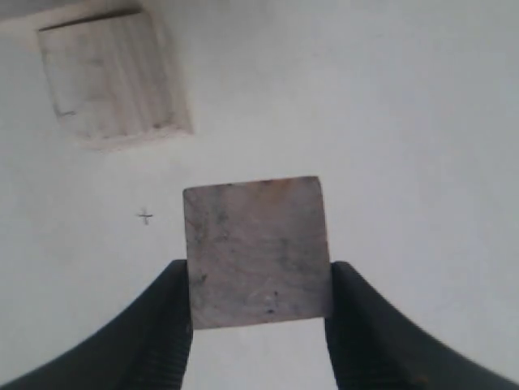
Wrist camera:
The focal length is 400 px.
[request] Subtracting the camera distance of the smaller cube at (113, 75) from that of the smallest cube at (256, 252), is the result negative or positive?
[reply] negative
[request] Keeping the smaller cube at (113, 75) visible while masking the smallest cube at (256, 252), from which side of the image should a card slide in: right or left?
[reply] right
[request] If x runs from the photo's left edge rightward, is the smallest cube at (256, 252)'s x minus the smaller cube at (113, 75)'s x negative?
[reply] no
